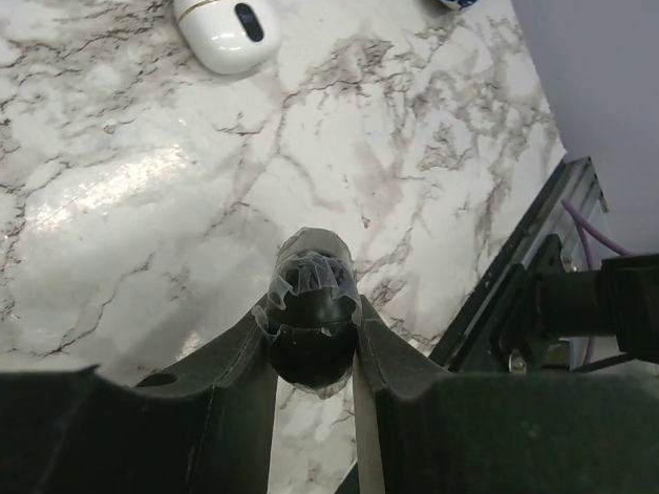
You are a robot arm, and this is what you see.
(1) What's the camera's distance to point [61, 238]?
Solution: ~15.8 cm.
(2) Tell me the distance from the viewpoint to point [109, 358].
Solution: ~16.2 cm.
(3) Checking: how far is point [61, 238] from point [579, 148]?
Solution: ~65.2 cm.
